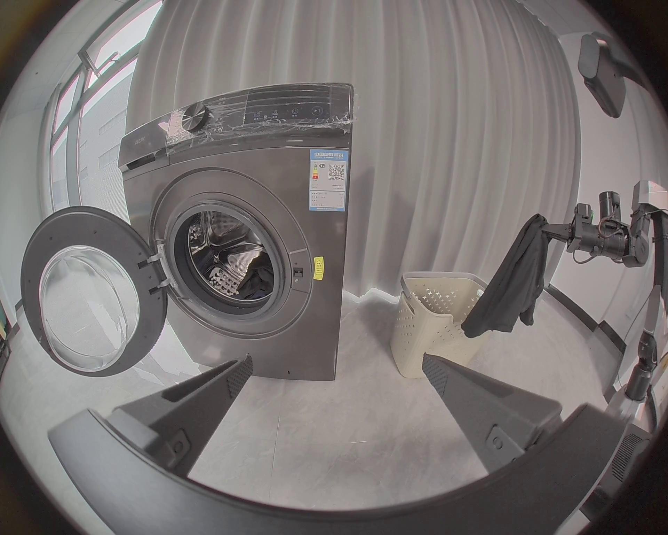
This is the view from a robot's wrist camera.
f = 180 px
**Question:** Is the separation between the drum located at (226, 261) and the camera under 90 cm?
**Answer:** yes

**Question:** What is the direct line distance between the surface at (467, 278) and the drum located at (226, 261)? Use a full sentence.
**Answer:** Between the surface at (467, 278) and the drum located at (226, 261), the distance is 104.5 cm.

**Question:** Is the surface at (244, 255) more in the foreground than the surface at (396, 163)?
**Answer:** yes

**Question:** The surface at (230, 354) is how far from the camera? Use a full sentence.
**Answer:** Looking through the camera, the surface at (230, 354) is about 53.0 cm away.

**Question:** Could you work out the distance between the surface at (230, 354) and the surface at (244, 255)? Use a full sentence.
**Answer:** The surface at (244, 255) lies at a distance from the surface at (230, 354) of about 38.3 cm.

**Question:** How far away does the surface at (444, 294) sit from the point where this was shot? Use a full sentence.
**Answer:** Measured from the camera, the surface at (444, 294) is 70.3 cm away.

